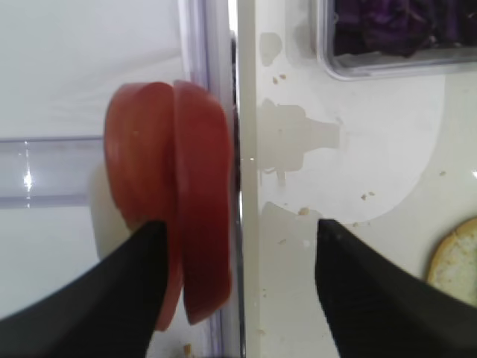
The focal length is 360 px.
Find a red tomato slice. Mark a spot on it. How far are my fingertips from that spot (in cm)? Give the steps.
Where the fingertips would meet: pixel (242, 245), depth: about 12.1 cm
Red tomato slice: pixel (203, 139), depth: about 10.7 cm
Ahead = object depth - fingertip depth = 10.7 - 12.1 = -1.4 cm
Right of the fingertips: about -1.2 cm
Down from the fingertips: about -3.4 cm
Total distance = sqrt(ahead^2 + right^2 + down^2) = sqrt((-1.4)^2 + (-1.2)^2 + (-3.4)^2) = 3.9 cm
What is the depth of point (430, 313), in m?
0.065
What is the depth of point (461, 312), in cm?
6.5
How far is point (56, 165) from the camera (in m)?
0.179
